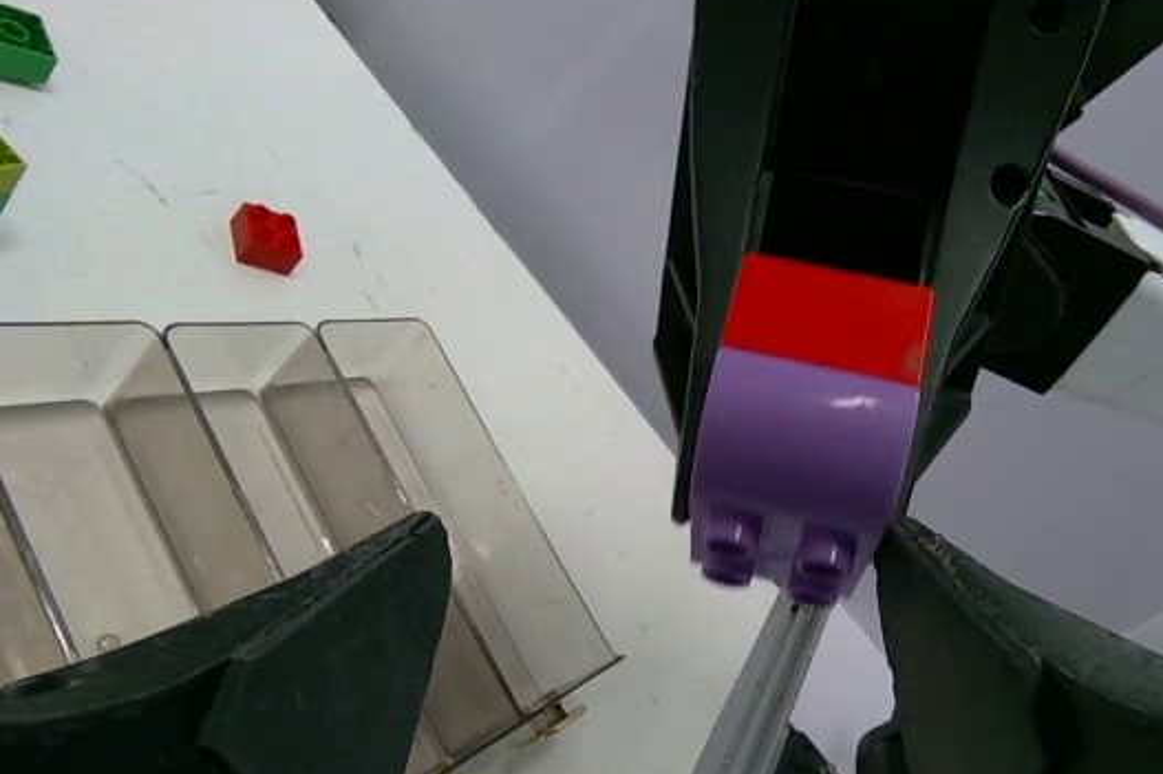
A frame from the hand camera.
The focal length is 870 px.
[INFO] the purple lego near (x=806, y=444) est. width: 3.1 cm
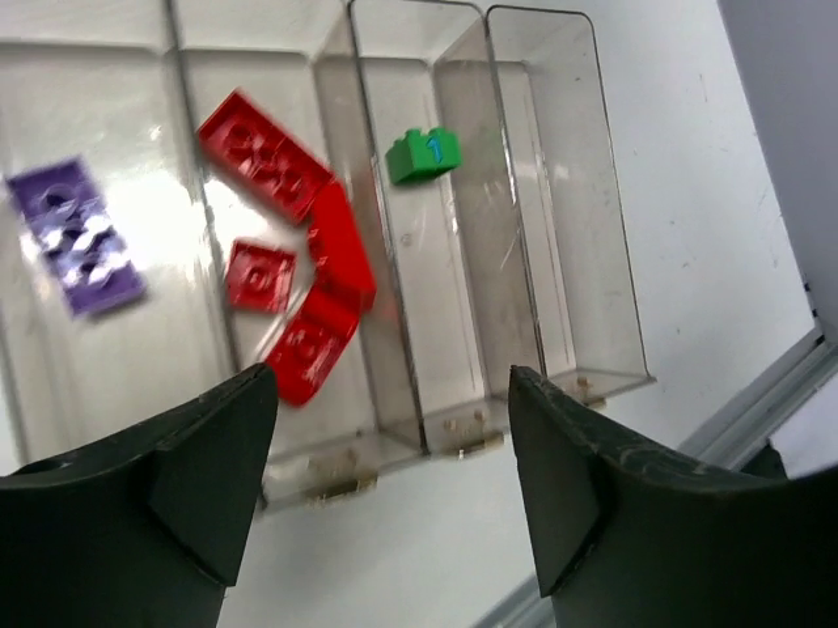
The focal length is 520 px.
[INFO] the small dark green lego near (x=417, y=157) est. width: 2.7 cm
